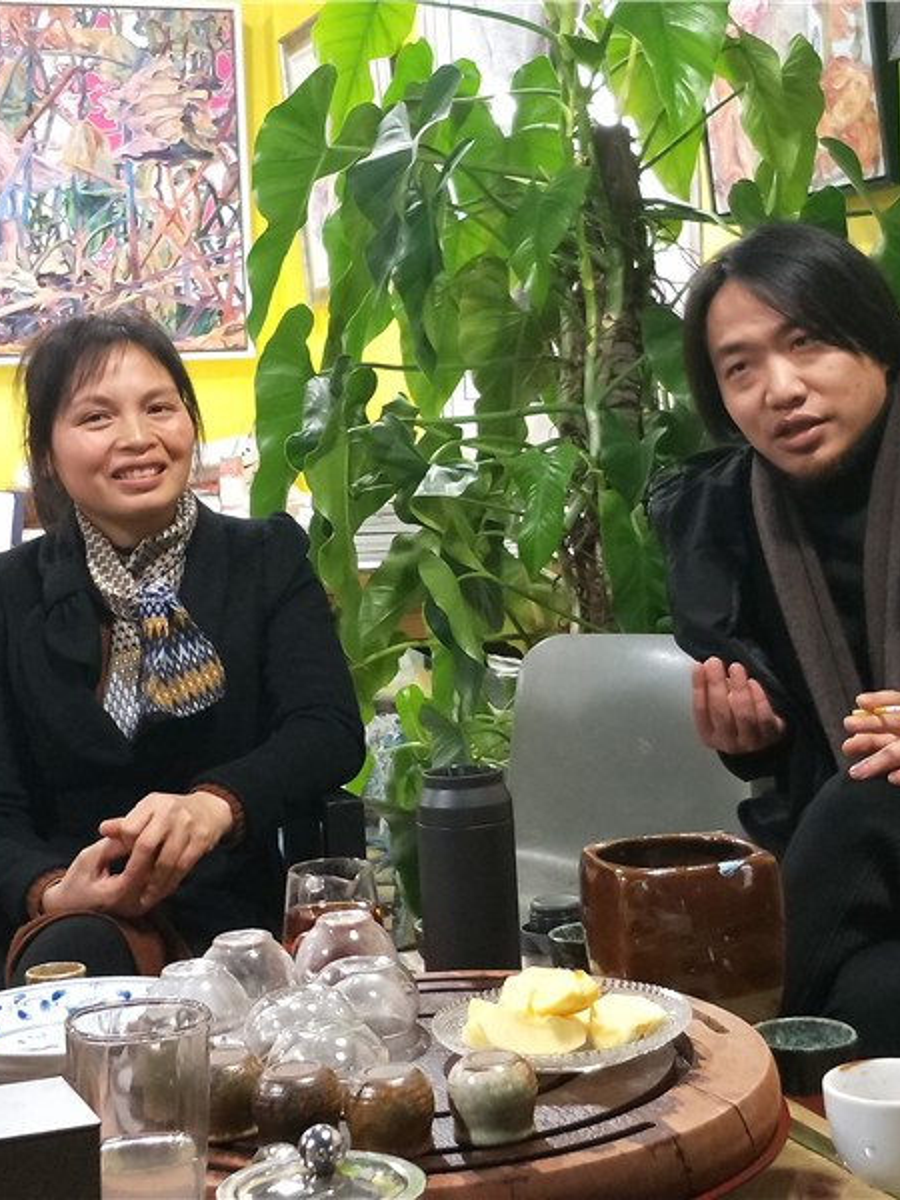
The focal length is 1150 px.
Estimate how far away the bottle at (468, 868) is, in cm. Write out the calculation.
Edges: (464, 765), (472, 970)
Actual size: about 15.6 cm
Apparent size = sqrt((472 - 464)^2 + (970 - 765)^2) = 205 px
Depth = focal length * actual size / apparent size = 1150 * 15.6 / 205 = 87.5 cm
